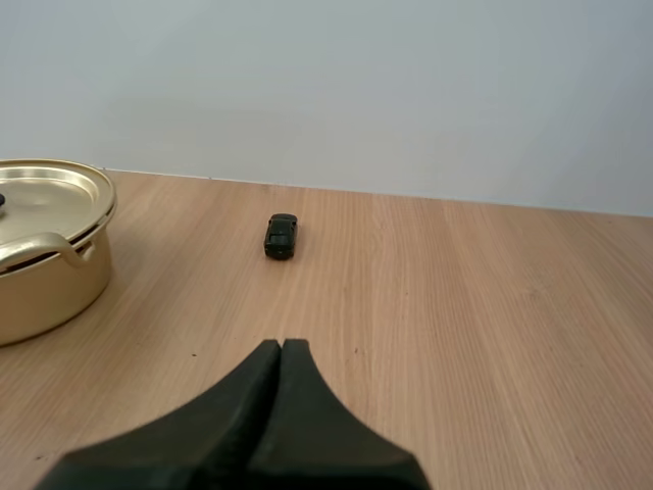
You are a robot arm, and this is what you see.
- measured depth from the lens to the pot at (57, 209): 28.3 cm.
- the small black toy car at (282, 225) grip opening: 2.7 cm.
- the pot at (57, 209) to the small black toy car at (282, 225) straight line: 18.0 cm.
